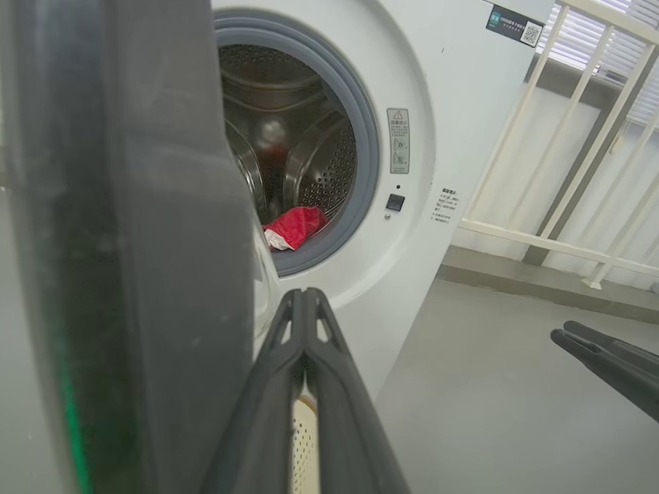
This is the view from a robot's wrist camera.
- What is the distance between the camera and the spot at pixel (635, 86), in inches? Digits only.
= 52.2
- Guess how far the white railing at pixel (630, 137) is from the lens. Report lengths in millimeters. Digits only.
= 1436
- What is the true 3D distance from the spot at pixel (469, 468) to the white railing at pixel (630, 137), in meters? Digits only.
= 1.557
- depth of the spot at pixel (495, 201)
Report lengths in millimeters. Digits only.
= 1556
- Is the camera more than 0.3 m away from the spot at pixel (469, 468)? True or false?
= True
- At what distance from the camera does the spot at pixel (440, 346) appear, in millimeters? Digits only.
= 1027
